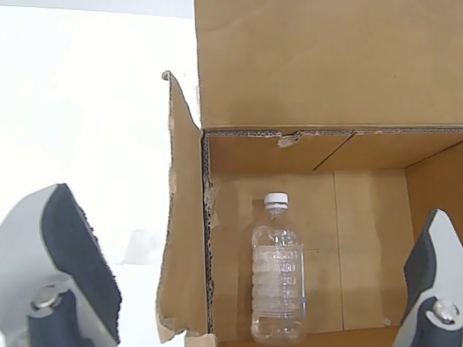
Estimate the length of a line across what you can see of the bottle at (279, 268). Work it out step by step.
True span ≈ 6.2 cm
Edge pixels: (252, 268), (303, 268)
Span in the image = 303 - 252 = 51 px
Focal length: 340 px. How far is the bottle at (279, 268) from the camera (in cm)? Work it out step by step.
Depth = focal length × true span / span in the image = 340 × 6.2 / 51 = 41.3 cm
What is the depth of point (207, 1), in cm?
25.2
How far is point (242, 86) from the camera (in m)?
0.299
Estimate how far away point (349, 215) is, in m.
0.487
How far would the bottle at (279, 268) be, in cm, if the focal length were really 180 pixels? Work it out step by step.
Depth = focal length × true span / span in the image = 180 × 6.2 / 51 = 21.9 cm
